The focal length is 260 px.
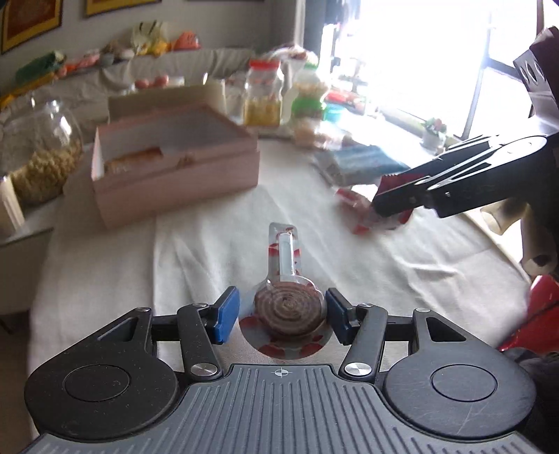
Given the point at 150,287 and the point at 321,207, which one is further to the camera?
the point at 321,207

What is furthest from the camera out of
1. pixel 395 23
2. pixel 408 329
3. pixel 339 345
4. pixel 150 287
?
pixel 395 23

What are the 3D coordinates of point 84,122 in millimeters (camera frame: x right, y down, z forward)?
(-1123, -622, 1093)

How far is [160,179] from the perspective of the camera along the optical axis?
0.831 ft

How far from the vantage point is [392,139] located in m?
2.331

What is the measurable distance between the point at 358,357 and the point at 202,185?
0.265m

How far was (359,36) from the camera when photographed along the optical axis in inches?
100.17

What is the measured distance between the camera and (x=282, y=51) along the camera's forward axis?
1495 mm

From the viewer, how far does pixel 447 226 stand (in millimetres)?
301

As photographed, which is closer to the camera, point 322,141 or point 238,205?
point 238,205

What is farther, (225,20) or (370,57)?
(370,57)

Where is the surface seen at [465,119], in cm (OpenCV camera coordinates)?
(196.3, -118.4, 206.6)

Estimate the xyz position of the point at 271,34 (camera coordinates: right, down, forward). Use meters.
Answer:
(-0.076, -1.743, 1.833)

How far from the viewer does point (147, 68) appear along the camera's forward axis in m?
1.519

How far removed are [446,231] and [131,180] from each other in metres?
0.378

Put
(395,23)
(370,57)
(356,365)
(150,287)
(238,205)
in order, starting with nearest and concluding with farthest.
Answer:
(356,365) < (150,287) < (238,205) < (395,23) < (370,57)

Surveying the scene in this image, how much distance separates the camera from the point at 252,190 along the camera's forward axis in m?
0.326

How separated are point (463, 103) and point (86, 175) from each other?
308.0cm

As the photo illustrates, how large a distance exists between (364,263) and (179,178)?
0.696 feet

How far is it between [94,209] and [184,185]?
13.5cm

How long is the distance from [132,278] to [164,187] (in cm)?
10.7

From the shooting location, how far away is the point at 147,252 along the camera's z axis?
228 millimetres

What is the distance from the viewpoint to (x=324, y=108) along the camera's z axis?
21.10 inches
